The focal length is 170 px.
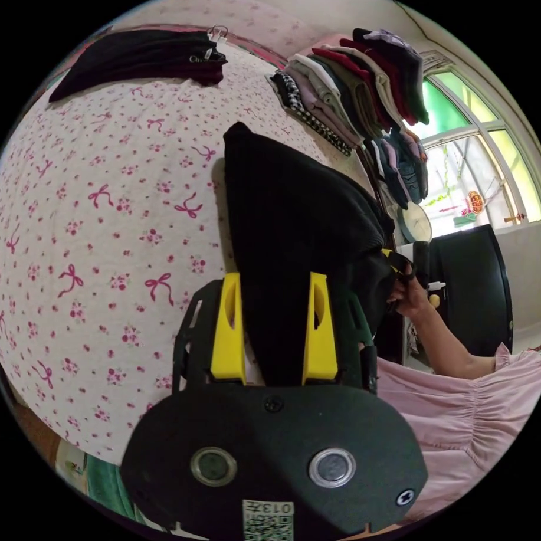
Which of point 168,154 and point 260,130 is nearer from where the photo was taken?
point 168,154

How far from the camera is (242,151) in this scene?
0.565 ft

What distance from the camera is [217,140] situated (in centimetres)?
20.6

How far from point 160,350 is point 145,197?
15.8 centimetres

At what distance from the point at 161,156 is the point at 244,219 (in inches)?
5.54

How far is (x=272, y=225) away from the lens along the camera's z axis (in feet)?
0.541

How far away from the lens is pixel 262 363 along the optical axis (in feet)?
0.587

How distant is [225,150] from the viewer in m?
0.184

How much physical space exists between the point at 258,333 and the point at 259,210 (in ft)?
0.426

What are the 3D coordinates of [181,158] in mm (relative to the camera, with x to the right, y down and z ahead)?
(-116, -144, 170)

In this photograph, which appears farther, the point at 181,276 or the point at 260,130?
the point at 260,130

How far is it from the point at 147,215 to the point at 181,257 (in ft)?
0.195

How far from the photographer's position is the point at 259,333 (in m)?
0.170

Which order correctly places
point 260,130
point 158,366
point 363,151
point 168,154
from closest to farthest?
point 158,366 → point 168,154 → point 260,130 → point 363,151

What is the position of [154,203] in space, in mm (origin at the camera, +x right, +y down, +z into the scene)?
(-125, -73, 147)

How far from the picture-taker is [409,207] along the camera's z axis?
2.834 ft

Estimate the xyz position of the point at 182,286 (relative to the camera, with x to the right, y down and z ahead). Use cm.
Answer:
(-9.0, 1.5, 15.5)

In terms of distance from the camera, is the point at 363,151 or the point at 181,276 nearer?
the point at 181,276

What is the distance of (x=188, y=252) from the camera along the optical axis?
0.164 metres

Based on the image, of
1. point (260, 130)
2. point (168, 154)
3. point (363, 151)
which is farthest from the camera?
point (363, 151)

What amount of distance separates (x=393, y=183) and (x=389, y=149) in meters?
0.199

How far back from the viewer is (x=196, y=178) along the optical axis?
18.0 cm

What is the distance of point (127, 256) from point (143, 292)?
0.039 meters
